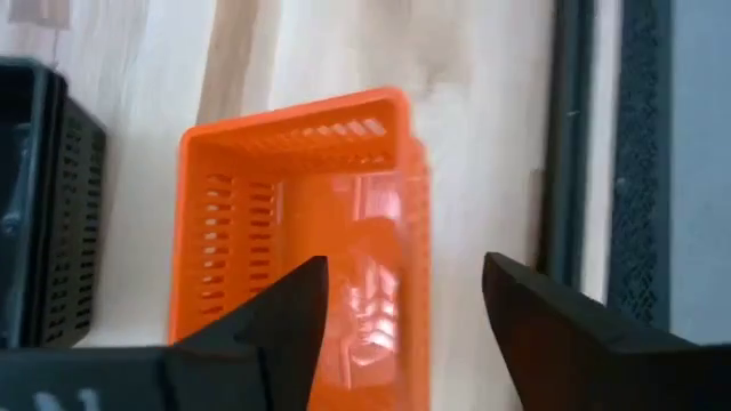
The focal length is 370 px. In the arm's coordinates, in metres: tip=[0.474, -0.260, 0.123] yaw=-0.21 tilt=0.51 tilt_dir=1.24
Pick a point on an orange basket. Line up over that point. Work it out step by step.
Orange basket: pixel (303, 183)
Spot straight below the gripper: (369, 266)
Offset right in the image ≈ -0.041 m
Offset up in the image ≈ 0.049 m
Image right, in the arm's axes = (cos(yaw), sin(yaw)) = (cos(-0.21), sin(-0.21)) = (0.978, -0.208)
Image up, in the arm's axes = (-sin(yaw), cos(yaw)) = (0.208, 0.978)
Move = offset right · image right + offset up · image up = -0.041 · (0.978, -0.208) + 0.049 · (0.208, 0.978) = (-0.030, 0.056) m
Target = tip + move = (0.474, -0.260) + (-0.030, 0.056) = (0.444, -0.204) m
Distance to move = √((-0.030)² + 0.056²) = 0.064 m
Lined up to begin with (within 0.02 m)? 0.064 ≥ 0.02, so no
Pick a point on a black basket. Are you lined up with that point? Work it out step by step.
Black basket: pixel (51, 137)
Spot straight below the gripper: (369, 266)
Offset right in the image ≈ -0.158 m
Offset up in the image ≈ 0.061 m
Image right, in the arm's axes = (cos(yaw), sin(yaw)) = (cos(-0.21), sin(-0.21)) = (0.978, -0.208)
Image up, in the arm's axes = (-sin(yaw), cos(yaw)) = (0.208, 0.978)
Move = offset right · image right + offset up · image up = -0.158 · (0.978, -0.208) + 0.061 · (0.208, 0.978) = (-0.142, 0.093) m
Target = tip + move = (0.474, -0.260) + (-0.142, 0.093) = (0.332, -0.167) m
Distance to move = √((-0.142)² + 0.093²) = 0.170 m
Lined up (within 0.02 m)? 0.170 ≥ 0.02, so no
